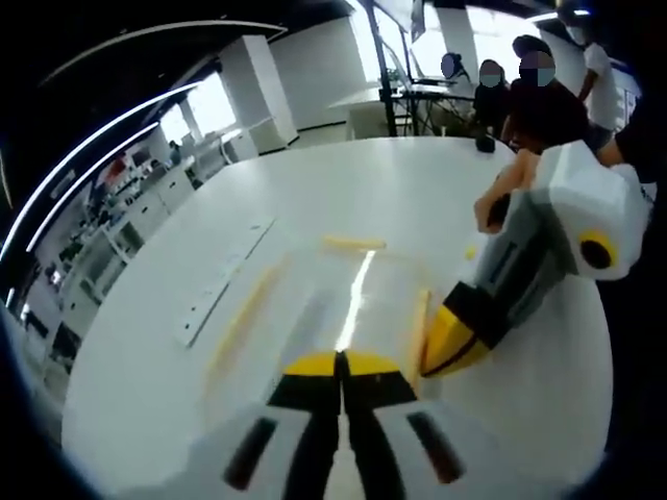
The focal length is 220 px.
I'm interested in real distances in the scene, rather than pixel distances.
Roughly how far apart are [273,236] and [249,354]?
216mm

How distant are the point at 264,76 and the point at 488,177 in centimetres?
435.6

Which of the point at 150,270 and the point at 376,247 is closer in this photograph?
the point at 376,247

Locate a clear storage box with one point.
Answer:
(344, 302)

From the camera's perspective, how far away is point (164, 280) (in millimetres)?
377

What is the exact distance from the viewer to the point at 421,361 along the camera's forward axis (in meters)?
0.125

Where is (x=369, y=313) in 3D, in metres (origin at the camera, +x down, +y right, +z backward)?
(0.070, 0.034, -0.232)

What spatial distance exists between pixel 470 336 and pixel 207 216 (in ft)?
2.129

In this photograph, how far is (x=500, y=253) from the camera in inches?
3.88

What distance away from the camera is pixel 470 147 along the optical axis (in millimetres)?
501

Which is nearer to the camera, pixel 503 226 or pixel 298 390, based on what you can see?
pixel 298 390

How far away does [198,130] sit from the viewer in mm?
4169

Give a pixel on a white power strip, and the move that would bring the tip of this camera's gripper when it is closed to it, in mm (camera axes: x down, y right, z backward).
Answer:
(222,281), offset (3, -188, -202)

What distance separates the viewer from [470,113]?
4.841ft

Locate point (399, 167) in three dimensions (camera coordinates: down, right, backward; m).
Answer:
(-0.190, 0.143, -0.471)

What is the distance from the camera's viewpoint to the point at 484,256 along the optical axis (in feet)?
0.334

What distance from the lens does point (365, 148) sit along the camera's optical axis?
24.17 inches

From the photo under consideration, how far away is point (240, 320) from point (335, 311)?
0.130 m

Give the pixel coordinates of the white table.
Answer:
(156, 385)

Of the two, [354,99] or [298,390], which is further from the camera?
[354,99]
